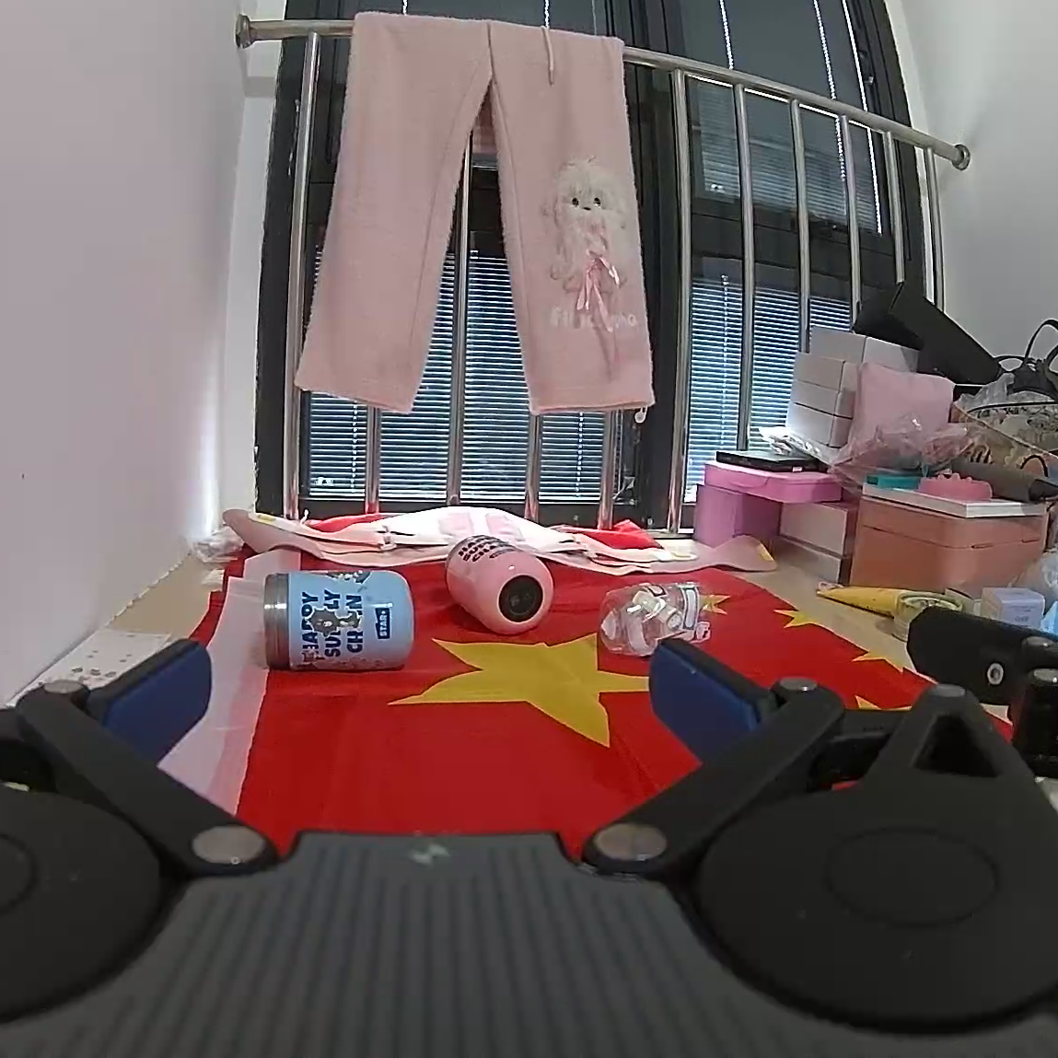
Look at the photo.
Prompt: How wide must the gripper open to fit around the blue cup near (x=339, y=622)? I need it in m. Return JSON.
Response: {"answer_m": 0.074}

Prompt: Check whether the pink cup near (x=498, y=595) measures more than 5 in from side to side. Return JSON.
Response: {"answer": false}

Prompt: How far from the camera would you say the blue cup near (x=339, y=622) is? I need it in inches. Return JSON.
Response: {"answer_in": 19.6}

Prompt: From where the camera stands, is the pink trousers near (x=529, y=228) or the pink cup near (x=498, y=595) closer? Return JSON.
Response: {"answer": "pink cup"}

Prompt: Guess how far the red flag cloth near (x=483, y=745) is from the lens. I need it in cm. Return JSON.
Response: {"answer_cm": 40.9}

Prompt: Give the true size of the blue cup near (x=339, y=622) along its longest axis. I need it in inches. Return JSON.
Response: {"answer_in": 4.4}

